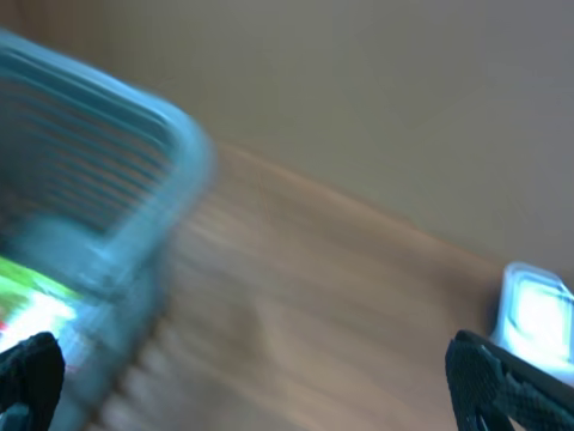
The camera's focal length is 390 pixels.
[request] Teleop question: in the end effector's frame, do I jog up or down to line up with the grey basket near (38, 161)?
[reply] down
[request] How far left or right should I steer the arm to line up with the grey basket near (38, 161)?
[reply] left: 9.8 in
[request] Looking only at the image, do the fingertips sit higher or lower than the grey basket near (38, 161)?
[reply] lower
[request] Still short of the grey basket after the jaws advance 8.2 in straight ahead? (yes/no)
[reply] yes
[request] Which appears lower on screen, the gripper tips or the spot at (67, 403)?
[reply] the spot at (67, 403)
